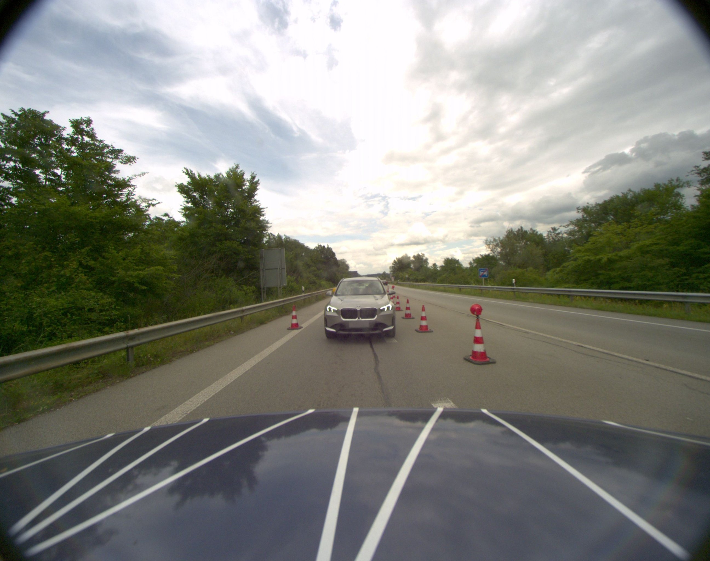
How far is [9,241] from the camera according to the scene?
5754 millimetres

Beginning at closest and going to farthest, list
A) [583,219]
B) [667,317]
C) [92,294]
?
1. [92,294]
2. [667,317]
3. [583,219]

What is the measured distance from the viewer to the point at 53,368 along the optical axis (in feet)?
11.4

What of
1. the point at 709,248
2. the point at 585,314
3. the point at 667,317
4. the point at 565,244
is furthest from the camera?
the point at 565,244

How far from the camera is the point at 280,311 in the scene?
12.2 m

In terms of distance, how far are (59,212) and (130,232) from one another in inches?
63.7

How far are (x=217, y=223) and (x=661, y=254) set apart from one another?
84.3ft

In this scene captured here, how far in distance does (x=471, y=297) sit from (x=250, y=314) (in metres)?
16.3

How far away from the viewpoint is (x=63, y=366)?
3.58m

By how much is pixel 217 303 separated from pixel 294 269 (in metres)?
16.2

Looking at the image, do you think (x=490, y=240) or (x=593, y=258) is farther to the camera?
(x=490, y=240)

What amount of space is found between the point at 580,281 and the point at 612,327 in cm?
1381

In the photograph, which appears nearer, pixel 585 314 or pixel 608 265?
pixel 585 314

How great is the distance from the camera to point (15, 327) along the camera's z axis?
4487 mm

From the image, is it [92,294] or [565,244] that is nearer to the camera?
[92,294]

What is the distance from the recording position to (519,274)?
21.8 m

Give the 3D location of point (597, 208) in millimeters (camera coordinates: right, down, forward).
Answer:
(58101, -18000, 59976)

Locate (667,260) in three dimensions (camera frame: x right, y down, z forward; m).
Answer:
(16.25, -1.16, 13.04)

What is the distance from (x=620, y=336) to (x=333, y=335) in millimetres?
7307

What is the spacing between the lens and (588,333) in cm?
682

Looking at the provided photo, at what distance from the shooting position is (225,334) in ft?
25.0

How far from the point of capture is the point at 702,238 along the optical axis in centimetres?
1333

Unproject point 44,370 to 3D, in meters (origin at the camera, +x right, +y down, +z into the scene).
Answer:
(-4.21, 1.17, 3.37)
